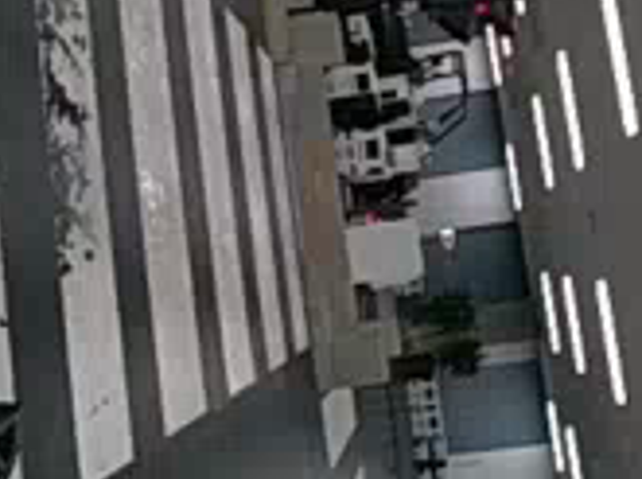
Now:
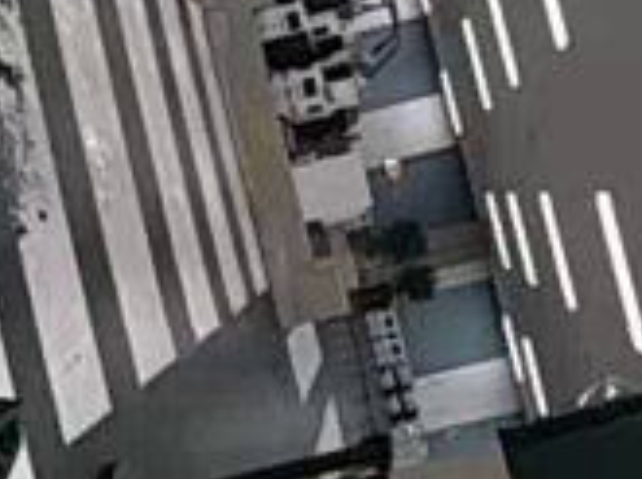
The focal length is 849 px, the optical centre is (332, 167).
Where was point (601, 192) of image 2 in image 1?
out of view
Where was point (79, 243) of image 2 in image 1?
[122, 285]
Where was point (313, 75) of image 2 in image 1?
[376, 137]
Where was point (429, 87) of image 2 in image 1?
[493, 160]
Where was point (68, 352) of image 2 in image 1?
[96, 394]
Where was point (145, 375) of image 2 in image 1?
[173, 426]
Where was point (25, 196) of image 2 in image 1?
[73, 234]
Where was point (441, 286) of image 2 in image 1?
[487, 363]
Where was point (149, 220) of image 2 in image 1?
[196, 268]
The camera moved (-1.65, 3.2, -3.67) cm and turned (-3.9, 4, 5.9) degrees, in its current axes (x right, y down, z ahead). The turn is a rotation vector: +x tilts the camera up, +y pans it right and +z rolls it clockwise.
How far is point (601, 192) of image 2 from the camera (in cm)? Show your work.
In image 1: out of view, so can't triangulate
Depth ≈ 656.0 cm
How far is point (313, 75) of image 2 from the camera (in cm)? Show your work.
In image 1: (376, 137)
Lens distortion: small
With the camera's turn undone = (376, 137) rotated by (3.9, -4, -5.9) degrees = (311, 78)
Disparity in y = 78 − 75 = 3 px, too small to triangulate
Depth ≈ 947.3 cm
